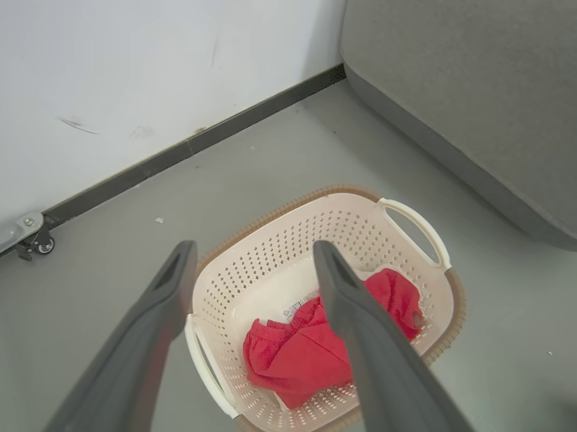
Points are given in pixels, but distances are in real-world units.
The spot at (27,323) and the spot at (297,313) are 46.3 centimeters apart.
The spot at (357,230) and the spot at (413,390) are 40.6 centimeters apart.
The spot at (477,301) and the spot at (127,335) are 55.0 centimeters apart.
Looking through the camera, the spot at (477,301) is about 48.7 centimeters away.
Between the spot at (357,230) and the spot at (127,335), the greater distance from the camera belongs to the spot at (357,230).
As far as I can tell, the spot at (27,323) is 45.4 centimeters from the camera.
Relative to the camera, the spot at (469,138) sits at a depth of 45.3 centimeters.
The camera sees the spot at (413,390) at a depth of 5.8 centimeters.
